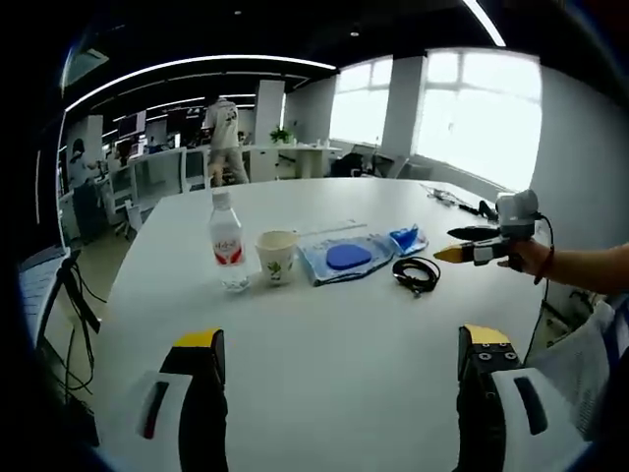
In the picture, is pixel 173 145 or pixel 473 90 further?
pixel 173 145

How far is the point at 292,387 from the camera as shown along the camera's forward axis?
0.205 m

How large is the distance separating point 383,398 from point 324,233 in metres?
0.432

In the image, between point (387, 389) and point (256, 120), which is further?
point (256, 120)

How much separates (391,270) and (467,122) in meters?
2.573

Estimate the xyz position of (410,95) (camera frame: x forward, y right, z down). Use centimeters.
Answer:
(231.8, 109.2, -212.4)

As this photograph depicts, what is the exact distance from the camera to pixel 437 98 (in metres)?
2.071

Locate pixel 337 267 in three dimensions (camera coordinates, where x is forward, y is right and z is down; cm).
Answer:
(42.2, 0.6, 5.1)

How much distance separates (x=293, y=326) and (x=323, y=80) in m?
5.479

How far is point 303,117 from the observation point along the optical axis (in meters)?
5.029

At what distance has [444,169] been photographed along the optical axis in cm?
226.6

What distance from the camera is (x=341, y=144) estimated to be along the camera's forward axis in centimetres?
389.4

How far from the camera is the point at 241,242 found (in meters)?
0.303

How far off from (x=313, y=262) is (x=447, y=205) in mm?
939

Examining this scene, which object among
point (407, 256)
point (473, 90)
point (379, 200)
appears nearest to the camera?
point (407, 256)

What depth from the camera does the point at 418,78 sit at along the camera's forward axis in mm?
2091

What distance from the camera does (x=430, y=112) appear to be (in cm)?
223.6
